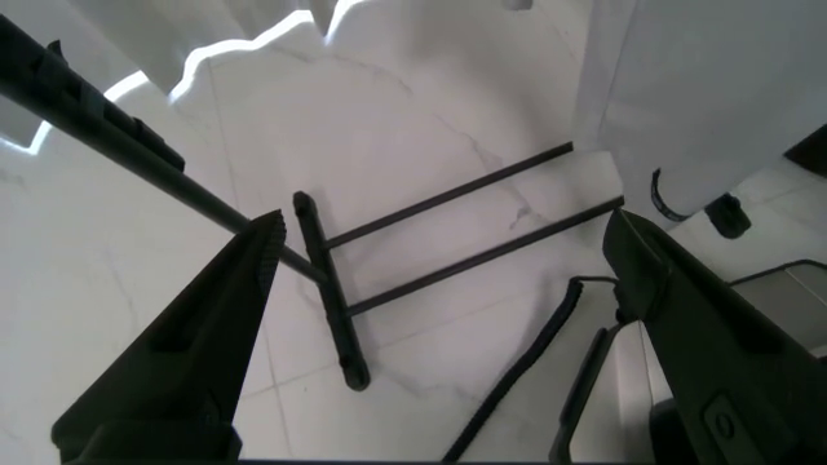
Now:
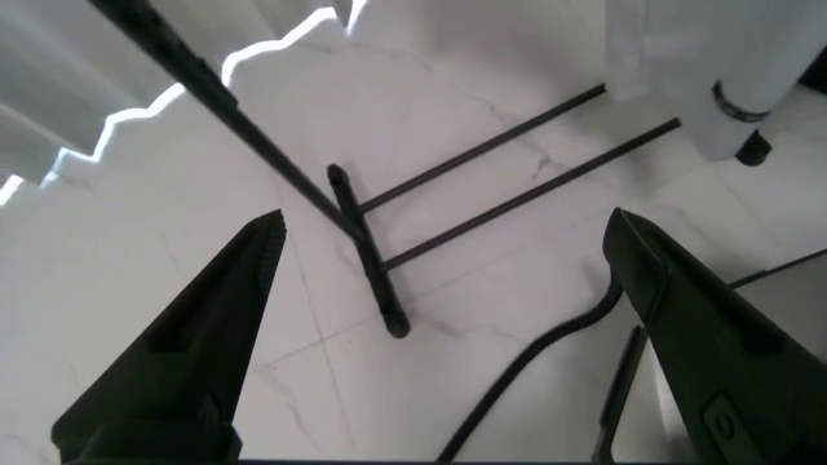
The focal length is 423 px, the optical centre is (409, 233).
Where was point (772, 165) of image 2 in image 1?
[749, 241]
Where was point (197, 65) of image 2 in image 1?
[133, 135]
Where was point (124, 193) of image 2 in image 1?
[66, 196]
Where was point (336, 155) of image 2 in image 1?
[305, 182]
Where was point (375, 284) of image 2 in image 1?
[336, 329]
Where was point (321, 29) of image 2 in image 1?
[297, 32]
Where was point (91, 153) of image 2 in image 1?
[27, 144]
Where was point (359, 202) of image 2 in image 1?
[327, 237]
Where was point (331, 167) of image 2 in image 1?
[298, 194]
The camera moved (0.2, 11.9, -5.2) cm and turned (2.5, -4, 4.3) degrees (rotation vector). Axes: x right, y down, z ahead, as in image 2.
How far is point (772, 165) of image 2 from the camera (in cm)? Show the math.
Same point in image 1: (749, 241)
Lens distortion: small
With the camera's turn undone = (749, 241) rotated by (-2.5, 4, -4.3) degrees = (801, 232)
Disparity in y = 232 - 165 = 67 px
Pixels from centre = 232 - 233 = -1 px
Depth = (focal length * move down - pixels from centre * move ahead) / disparity = (423 * 11.9 - (-1) * (-5.2)) / 67 = (5033.7 - 5.2) / 67 = 5028.5 / 67 = 75.1 cm
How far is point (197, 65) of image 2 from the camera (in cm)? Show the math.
Same point in image 1: (133, 135)
Lens distortion: small
With the camera's turn undone = (133, 135) rotated by (-2.5, 4, -4.3) degrees = (170, 177)
Disparity in y = 177 - 65 = 112 px
Pixels from centre = 177 - 233 = -56 px
Depth = (focal length * move down - pixels from centre * move ahead) / disparity = (423 * 11.9 - (-56) * (-5.2)) / 112 = (5033.7 - 291.2) / 112 = 4742.5 / 112 = 42.3 cm
